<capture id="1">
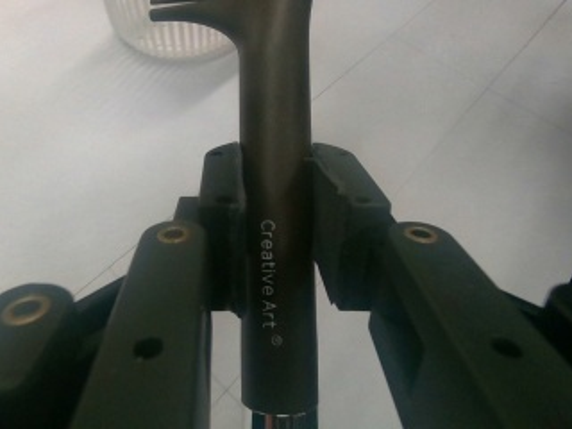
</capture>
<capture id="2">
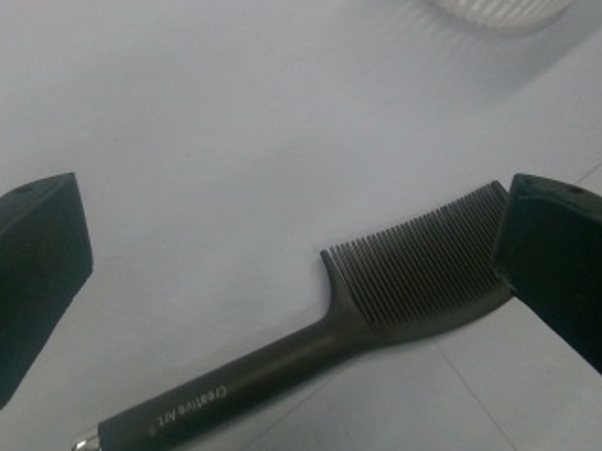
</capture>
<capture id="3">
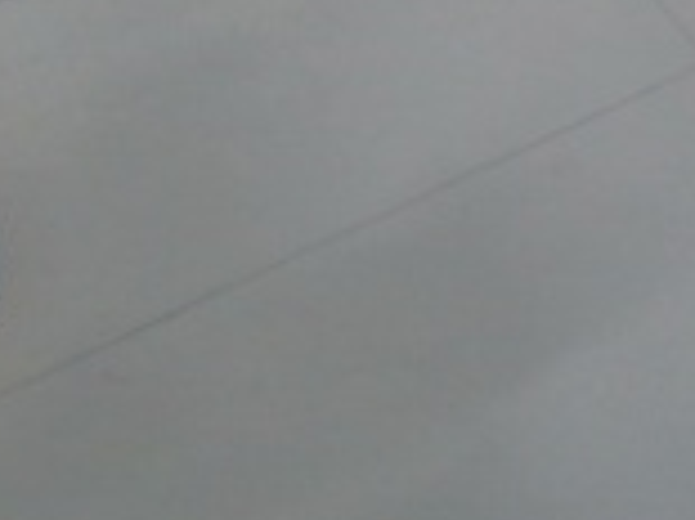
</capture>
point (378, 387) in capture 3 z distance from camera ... 20.2 cm
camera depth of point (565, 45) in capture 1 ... 37.0 cm
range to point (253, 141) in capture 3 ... 22.4 cm
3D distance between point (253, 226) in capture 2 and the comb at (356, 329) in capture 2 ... 6.2 cm
